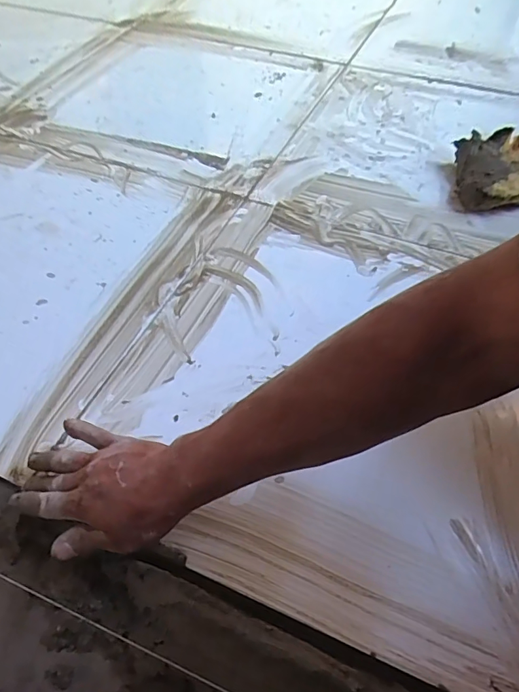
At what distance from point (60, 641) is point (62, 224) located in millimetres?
530

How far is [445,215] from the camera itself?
0.704 meters

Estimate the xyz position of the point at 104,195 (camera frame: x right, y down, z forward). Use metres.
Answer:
(-0.232, -0.217, 0.714)

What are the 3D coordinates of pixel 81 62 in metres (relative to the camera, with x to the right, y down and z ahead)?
(-0.377, -0.584, 1.050)

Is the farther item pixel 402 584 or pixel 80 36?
pixel 80 36

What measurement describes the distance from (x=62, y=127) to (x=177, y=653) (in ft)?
2.819

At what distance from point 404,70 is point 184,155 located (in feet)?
1.688

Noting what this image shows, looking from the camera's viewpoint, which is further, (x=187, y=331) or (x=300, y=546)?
(x=187, y=331)

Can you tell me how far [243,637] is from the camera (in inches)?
12.63

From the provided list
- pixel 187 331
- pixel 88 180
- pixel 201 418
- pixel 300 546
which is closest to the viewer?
pixel 300 546

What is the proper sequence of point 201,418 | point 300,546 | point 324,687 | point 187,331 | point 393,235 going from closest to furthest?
point 324,687
point 300,546
point 201,418
point 187,331
point 393,235

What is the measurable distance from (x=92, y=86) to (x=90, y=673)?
3.253ft

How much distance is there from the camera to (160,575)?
0.354 metres

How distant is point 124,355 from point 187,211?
263mm

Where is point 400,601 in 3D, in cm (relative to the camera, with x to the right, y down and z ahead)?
(11.4, 20.7, 34.9)

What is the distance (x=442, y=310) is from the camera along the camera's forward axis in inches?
10.30

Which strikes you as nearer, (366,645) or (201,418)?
(366,645)

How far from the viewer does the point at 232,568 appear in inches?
14.29

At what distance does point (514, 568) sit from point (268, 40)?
3.738ft

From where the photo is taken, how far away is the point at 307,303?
0.570 meters

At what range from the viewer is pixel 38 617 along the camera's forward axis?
36.6cm

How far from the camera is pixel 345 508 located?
0.399 metres

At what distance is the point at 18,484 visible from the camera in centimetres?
40.6
